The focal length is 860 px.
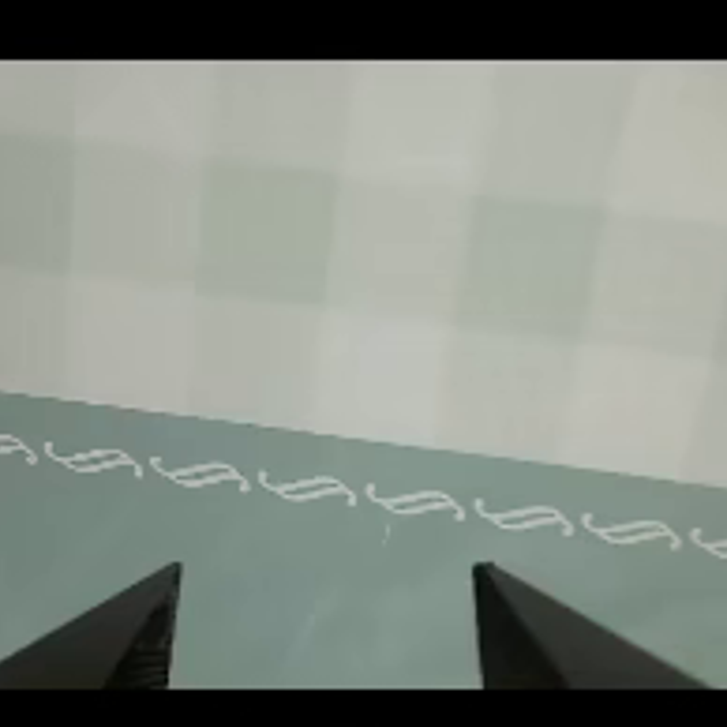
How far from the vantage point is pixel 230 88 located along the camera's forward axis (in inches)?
10.08

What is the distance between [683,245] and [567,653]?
0.526 ft

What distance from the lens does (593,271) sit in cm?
26.7

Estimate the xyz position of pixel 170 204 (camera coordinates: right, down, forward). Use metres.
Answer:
(-0.059, -0.048, 0.262)

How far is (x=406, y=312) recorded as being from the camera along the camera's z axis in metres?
0.269

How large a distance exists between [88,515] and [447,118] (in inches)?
6.74

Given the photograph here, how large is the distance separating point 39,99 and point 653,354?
7.92 inches

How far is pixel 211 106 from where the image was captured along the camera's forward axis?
257 millimetres

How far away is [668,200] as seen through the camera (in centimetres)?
26.3

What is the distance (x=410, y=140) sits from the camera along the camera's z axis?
0.260 metres

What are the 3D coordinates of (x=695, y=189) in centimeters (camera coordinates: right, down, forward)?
(9.7, -5.1, 26.3)

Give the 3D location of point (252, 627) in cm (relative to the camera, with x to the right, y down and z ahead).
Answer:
(-3.8, 9.2, 29.1)

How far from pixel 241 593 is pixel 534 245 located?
0.149 metres

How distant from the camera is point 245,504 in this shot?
28.2cm

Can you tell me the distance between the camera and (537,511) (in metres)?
0.282

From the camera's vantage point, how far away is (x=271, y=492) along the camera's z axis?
0.281m

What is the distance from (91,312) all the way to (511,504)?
0.487 feet

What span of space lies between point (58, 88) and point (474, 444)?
167mm
